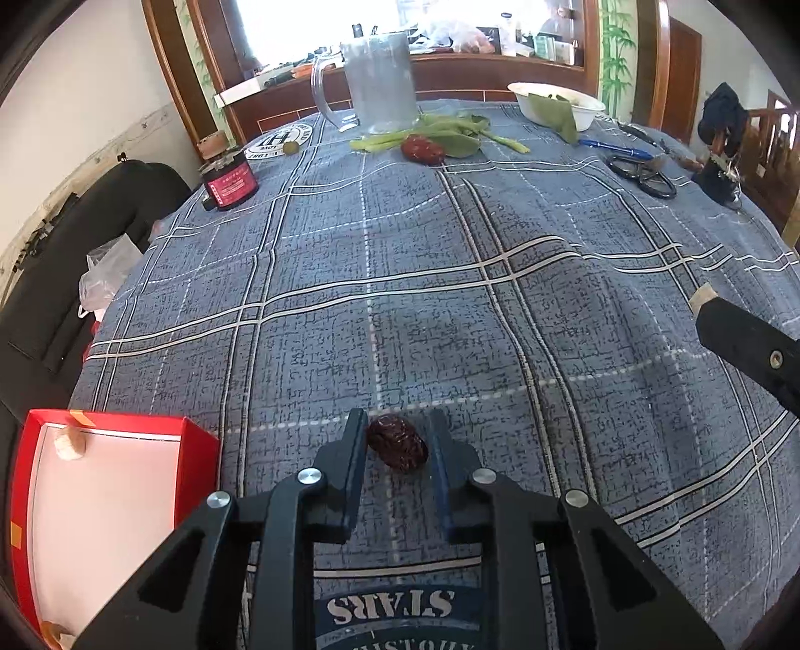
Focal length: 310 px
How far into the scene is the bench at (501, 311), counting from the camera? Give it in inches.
That's 6.0 in.
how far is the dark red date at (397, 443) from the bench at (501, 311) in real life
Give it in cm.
Around 8.6 cm.
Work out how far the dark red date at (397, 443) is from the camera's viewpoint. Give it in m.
0.112 m, roughly.
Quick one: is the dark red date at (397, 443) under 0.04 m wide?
yes
